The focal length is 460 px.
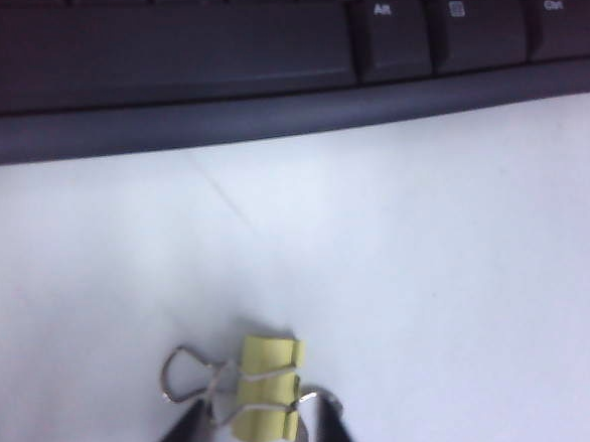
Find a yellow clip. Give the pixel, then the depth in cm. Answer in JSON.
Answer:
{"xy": [268, 390], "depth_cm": 11.7}

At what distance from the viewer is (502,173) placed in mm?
146

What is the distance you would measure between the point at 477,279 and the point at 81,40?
0.123 metres

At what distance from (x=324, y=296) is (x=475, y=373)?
5.1cm

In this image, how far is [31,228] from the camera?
11.4cm

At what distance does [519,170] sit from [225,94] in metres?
0.098

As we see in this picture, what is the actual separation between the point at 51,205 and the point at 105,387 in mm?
46

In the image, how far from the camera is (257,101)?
0.116 meters

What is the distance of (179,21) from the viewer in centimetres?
10.9

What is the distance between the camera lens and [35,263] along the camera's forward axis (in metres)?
0.113

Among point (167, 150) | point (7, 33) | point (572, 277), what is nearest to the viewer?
point (7, 33)

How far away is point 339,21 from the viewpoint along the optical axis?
118 millimetres

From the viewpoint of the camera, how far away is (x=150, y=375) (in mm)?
114

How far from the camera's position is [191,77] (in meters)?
0.110

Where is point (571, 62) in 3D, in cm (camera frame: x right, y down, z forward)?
(8.4, -4.8, 13.8)

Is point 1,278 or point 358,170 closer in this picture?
point 1,278

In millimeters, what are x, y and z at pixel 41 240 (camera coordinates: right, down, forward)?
(-62, 5, 114)
